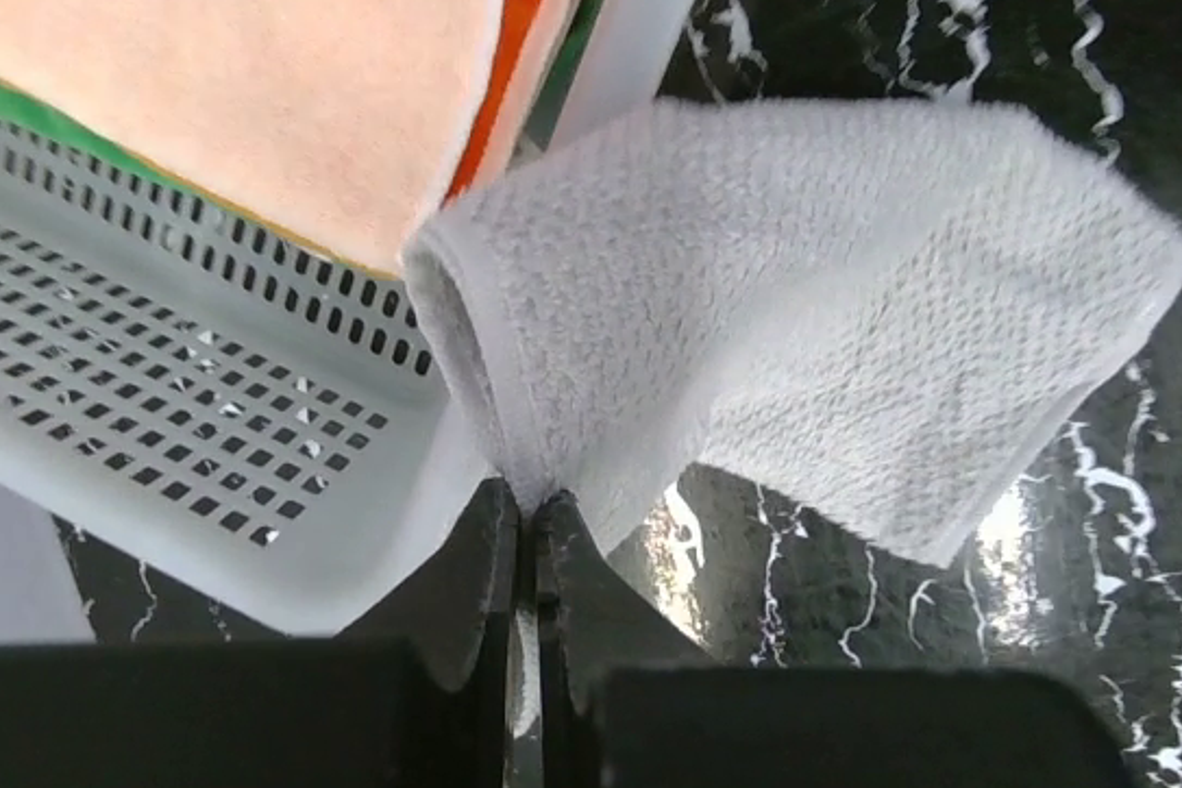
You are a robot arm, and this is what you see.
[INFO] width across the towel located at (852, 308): 9.3 cm
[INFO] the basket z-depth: 29.7 cm
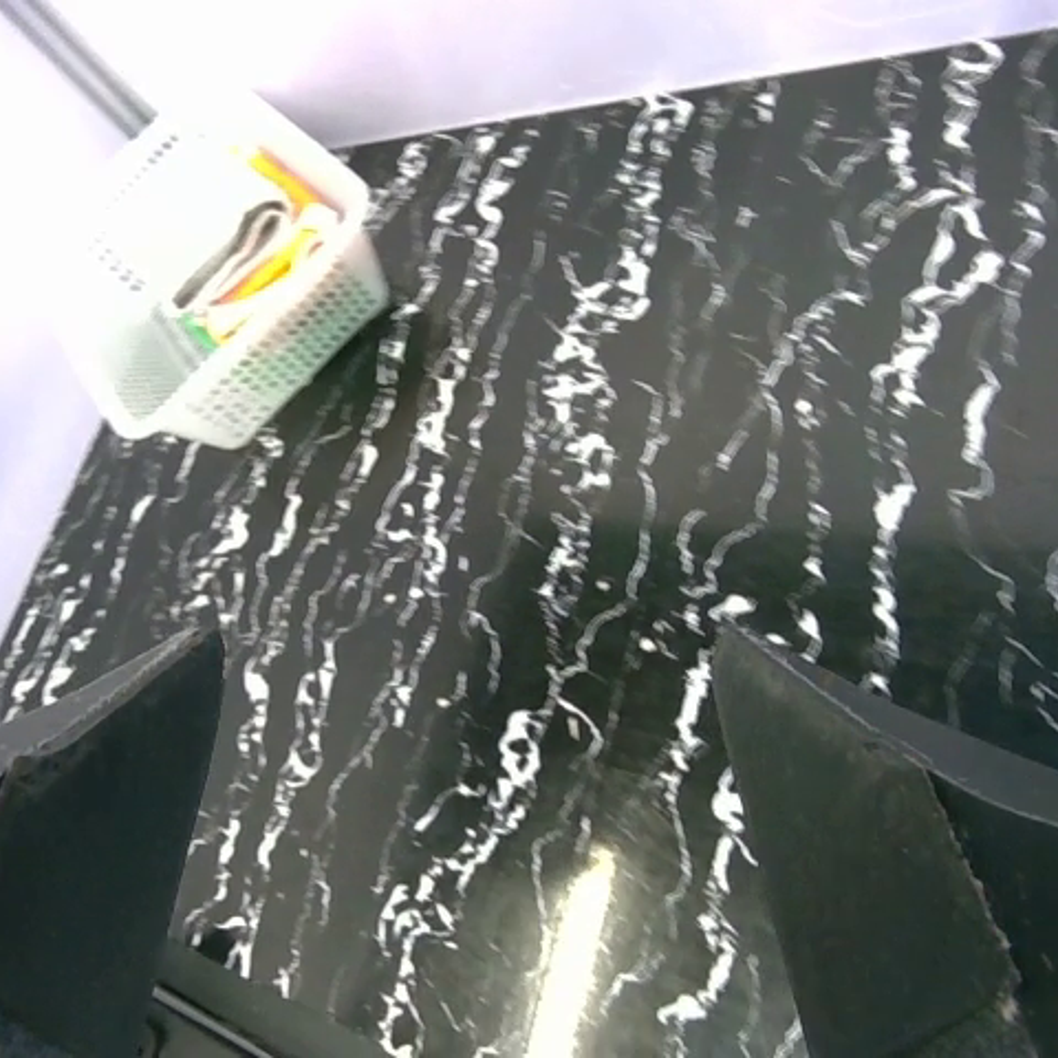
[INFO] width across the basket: 26.6 cm
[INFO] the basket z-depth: 76.1 cm
